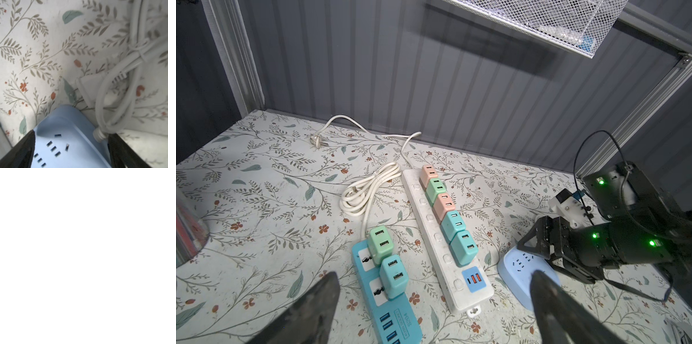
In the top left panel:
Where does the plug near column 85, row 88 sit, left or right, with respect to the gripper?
right

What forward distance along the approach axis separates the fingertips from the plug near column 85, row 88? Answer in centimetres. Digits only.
2.9

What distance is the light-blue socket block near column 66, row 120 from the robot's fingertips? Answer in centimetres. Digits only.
1.6

